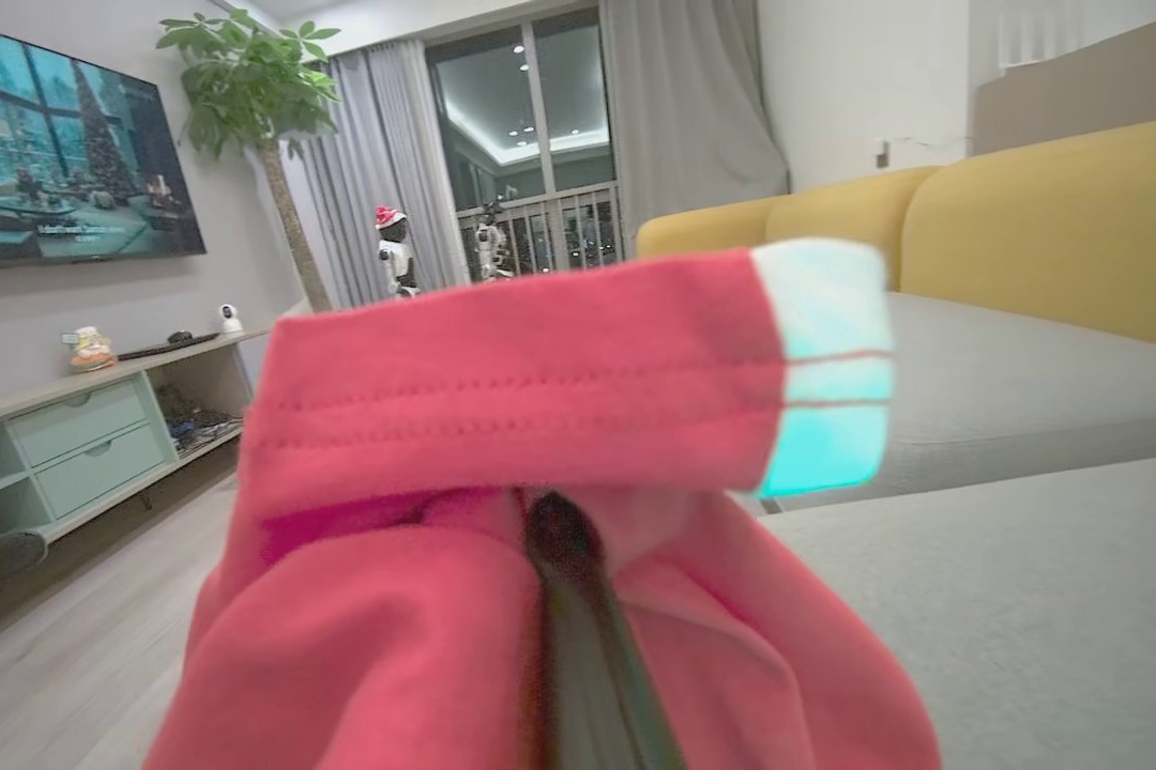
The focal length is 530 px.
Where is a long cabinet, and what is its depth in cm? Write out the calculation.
Pixel: (79, 439)
Edges: (35, 390), (79, 525)
Size in pixels = sqrt((79 - 35)**2 + (525 - 390)**2) = 142 px
Real size ~ 39.7 cm
Distance from the camera = focal length * real size / size in pixels = 530 * 39.7 / 142 = 148.2 cm
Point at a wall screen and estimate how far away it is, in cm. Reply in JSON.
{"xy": [15, 151], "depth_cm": 167.0}
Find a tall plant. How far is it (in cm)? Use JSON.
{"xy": [249, 75], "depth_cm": 257.8}
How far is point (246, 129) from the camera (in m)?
2.64
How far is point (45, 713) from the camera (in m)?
0.97
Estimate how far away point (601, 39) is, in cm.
349.1
